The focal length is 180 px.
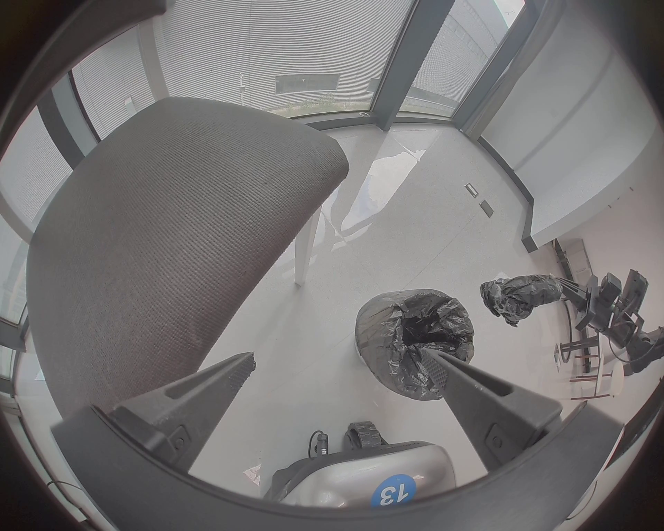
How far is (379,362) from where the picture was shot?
0.297 m

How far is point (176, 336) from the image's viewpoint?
0.074 metres

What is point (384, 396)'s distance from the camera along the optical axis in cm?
47.8

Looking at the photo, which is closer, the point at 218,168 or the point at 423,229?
the point at 218,168

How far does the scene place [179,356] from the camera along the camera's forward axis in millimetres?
74

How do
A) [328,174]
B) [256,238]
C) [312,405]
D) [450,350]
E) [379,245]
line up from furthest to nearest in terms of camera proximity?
[379,245]
[312,405]
[450,350]
[328,174]
[256,238]

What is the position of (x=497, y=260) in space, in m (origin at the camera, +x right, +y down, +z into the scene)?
(0.979, -0.041, 0.826)

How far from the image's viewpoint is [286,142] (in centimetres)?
13.3

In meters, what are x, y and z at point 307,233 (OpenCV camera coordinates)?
(-0.040, -0.053, 0.278)

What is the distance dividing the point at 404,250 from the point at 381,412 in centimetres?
58.7

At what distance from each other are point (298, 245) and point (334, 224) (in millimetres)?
352

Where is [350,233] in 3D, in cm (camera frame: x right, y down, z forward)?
(6.6, -12.3, 65.2)

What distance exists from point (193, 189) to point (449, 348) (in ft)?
1.677

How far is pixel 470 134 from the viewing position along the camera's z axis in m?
1.479

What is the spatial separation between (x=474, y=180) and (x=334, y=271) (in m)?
1.420

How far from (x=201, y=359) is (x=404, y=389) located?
0.326 meters

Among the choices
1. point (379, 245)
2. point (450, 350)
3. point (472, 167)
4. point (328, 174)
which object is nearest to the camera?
point (328, 174)

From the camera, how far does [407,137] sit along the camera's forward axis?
1054 mm

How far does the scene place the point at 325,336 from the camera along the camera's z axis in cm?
51.0

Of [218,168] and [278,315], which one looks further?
[278,315]

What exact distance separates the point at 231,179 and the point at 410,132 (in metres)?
1.551

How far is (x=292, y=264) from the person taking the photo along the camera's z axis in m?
0.564

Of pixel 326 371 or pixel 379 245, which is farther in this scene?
pixel 379 245
